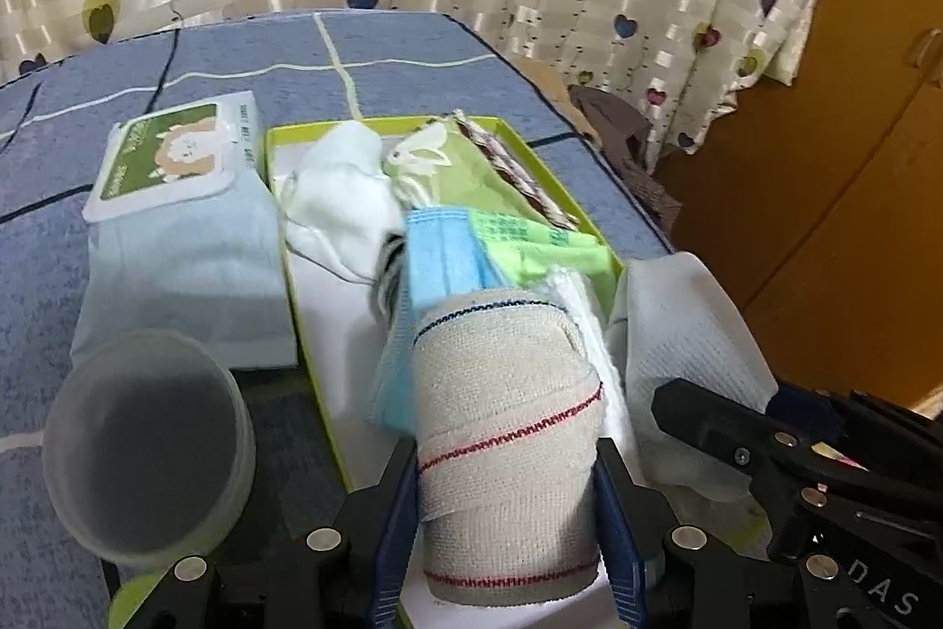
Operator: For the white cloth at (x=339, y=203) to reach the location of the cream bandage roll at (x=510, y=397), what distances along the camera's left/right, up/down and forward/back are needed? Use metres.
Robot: 0.071 m to the right; 0.069 m down; 0.081 m back
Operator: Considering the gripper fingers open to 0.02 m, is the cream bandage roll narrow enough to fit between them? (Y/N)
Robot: N
